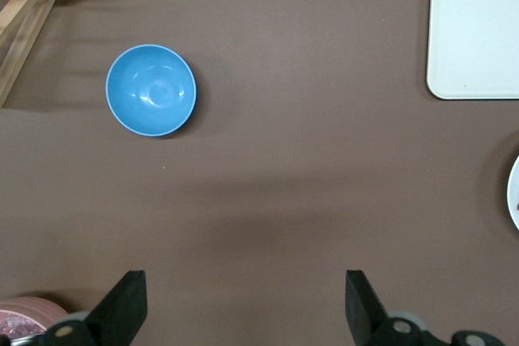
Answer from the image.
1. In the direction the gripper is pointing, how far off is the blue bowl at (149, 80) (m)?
0.38 metres along the approach axis.
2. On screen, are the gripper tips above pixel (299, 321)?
Yes.
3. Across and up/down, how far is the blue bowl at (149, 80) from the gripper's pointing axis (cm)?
Move the gripper 18 centimetres to the left and 14 centimetres up.
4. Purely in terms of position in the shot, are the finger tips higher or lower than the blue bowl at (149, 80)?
The finger tips are lower in the shot.
